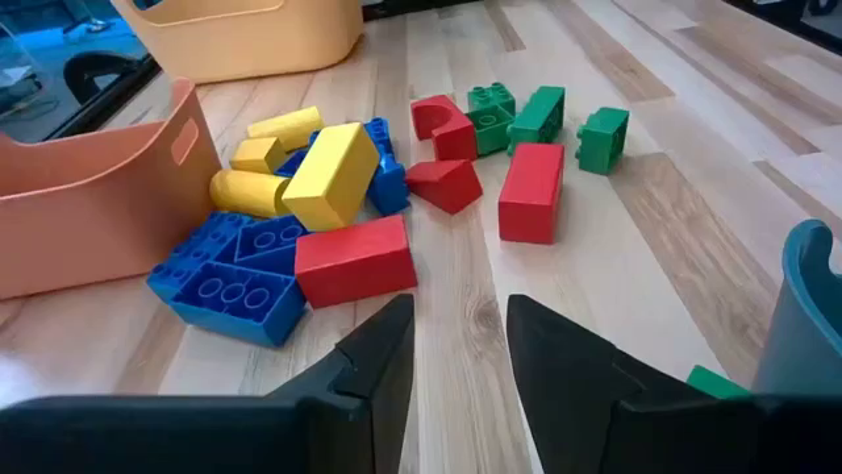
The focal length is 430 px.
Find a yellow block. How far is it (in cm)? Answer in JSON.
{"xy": [329, 183], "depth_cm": 22.8}
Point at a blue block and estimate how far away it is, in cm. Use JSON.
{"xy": [238, 302], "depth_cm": 22.1}
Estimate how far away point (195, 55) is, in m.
0.503
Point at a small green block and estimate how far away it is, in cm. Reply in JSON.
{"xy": [492, 119], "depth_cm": 32.4}
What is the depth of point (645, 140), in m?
0.305
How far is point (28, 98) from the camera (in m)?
3.519
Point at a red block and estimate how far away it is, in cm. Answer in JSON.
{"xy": [355, 265], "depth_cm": 22.0}
